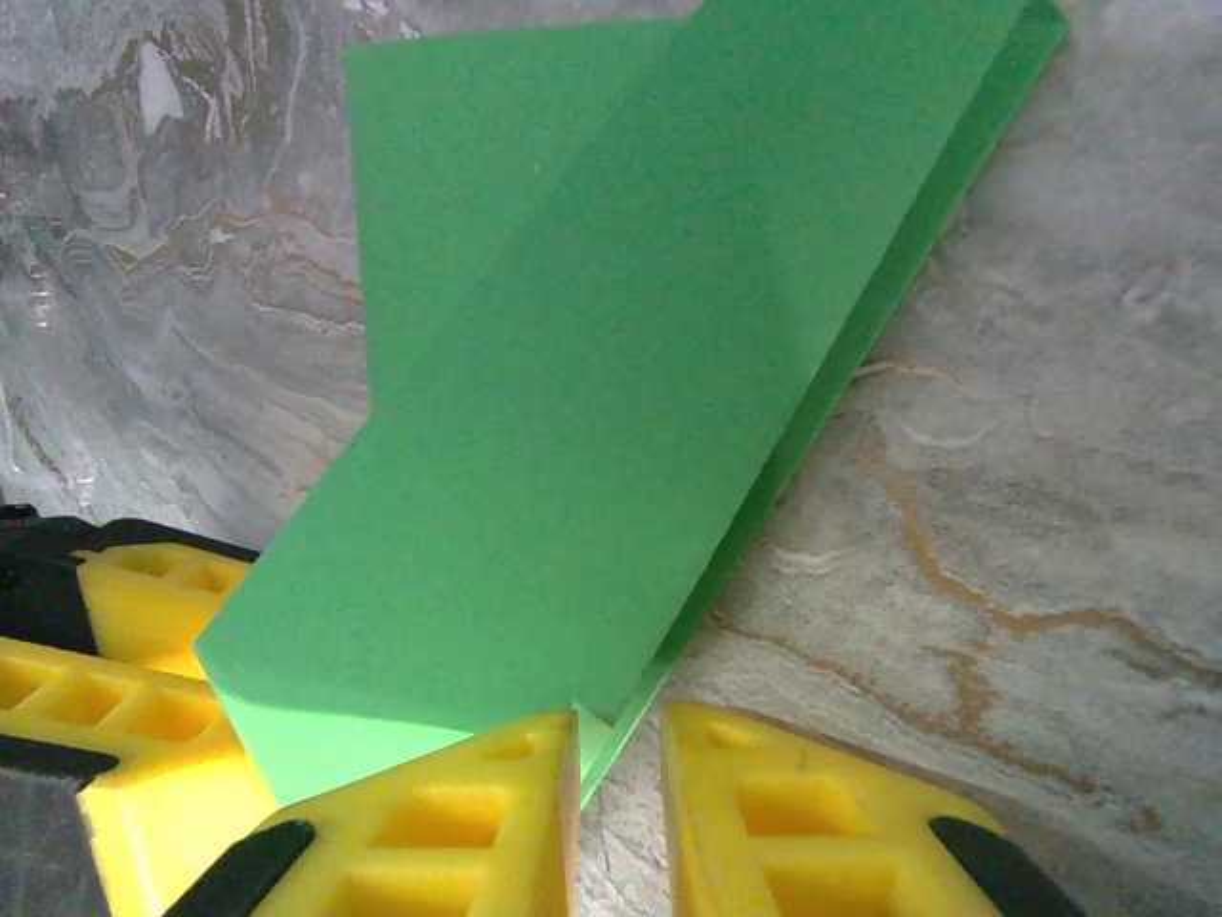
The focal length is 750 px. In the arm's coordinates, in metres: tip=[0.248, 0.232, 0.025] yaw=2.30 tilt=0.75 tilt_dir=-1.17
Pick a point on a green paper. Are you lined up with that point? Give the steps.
Green paper: at (646, 237)
Where the gripper would land if lowered straight down: (626, 738)
Gap right in the image ≈ 0.004 m
Gap up in the image ≈ 0.061 m
Image right, in the arm's axes = (cos(yaw), sin(yaw)) = (cos(2.30), sin(2.30)) = (-0.666, 0.746)
Image up, in the arm's axes = (-sin(yaw), cos(yaw)) = (-0.746, -0.666)
Move = gap right × image right + gap up × image up = 0.004 × (-0.666, 0.746) + 0.061 × (-0.746, -0.666) = (-0.048, -0.038) m
Target = tip + move = (0.248, 0.232) + (-0.048, -0.038) = (0.200, 0.194) m
Distance to move = √((-0.048)² + (-0.038)²) = 0.061 m
Lined up (within 0.02 m)? 0.061 ≥ 0.02, so no
